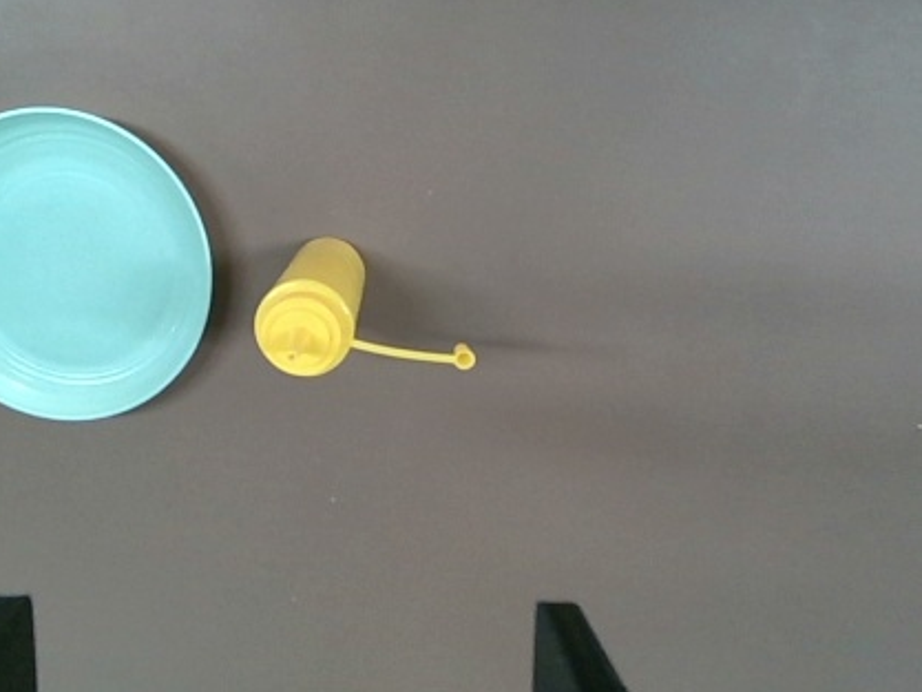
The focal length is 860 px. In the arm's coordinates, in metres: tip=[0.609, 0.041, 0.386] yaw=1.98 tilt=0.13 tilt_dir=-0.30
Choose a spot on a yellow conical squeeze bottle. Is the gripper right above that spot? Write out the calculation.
Yellow conical squeeze bottle: at (306, 321)
Spot straight below the gripper: (377, 271)
Offset right in the image: about -0.026 m
Offset up in the image: about 0.003 m
Image right, in the arm's axes = (cos(yaw), sin(yaw)) = (cos(1.98), sin(1.98)) = (-0.398, 0.917)
Image up, in the arm's axes = (-sin(yaw), cos(yaw)) = (-0.917, -0.398)
Move = offset right * image right + offset up * image up = -0.026 * (-0.398, 0.917) + 0.003 * (-0.917, -0.398) = (0.008, -0.025) m
Goal = tip + move = (0.609, 0.041) + (0.008, -0.025) = (0.617, 0.016) m
Distance to move = sqrt(0.008^2 + (-0.025)^2) = 0.026 m
Lined up (within 0.02 m)? 0.026 >= 0.02, so no
